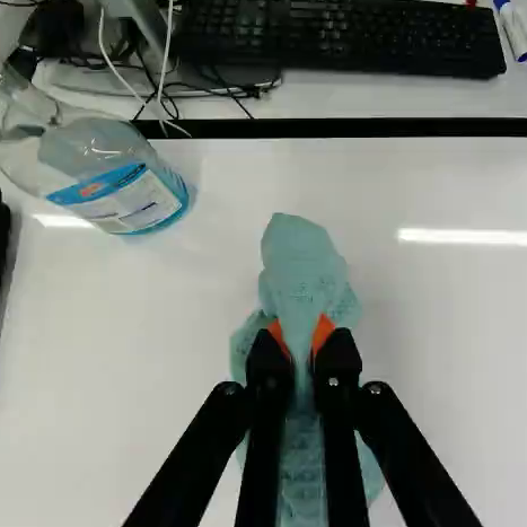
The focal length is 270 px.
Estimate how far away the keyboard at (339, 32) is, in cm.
36.1
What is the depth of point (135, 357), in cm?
32.0
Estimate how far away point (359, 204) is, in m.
0.35
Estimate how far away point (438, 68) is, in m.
0.35
